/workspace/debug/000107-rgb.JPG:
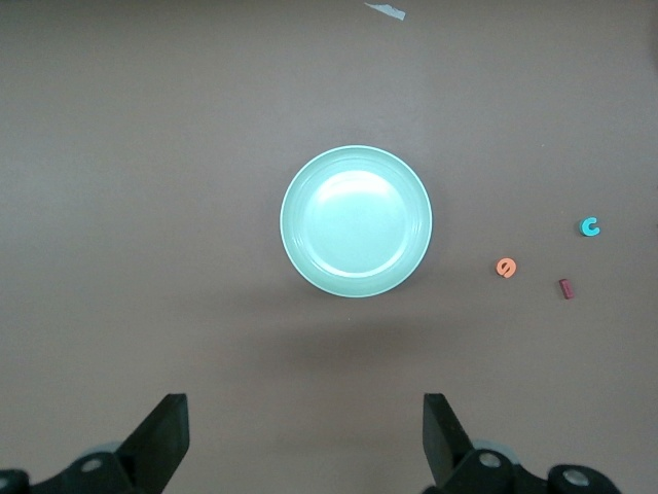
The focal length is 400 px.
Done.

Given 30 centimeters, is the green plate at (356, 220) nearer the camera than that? No
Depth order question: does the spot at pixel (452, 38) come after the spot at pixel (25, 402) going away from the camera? No
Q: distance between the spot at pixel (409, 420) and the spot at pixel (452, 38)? Approx. 52.4 centimeters
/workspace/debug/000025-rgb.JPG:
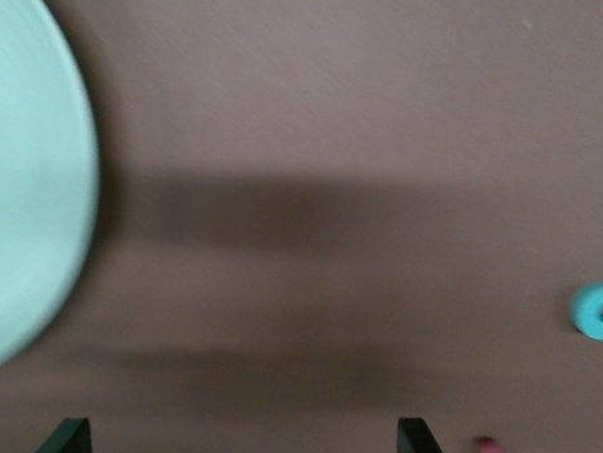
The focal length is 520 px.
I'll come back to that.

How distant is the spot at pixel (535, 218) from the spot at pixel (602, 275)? Approx. 4.1 centimeters
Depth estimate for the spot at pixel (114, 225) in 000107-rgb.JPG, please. Approx. 55.7 centimeters
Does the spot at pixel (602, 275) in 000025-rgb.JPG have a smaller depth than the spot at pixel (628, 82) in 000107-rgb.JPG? Yes
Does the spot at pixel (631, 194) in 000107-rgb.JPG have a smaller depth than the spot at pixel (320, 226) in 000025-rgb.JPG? No
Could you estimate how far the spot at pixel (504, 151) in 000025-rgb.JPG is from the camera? Approx. 21.8 centimeters
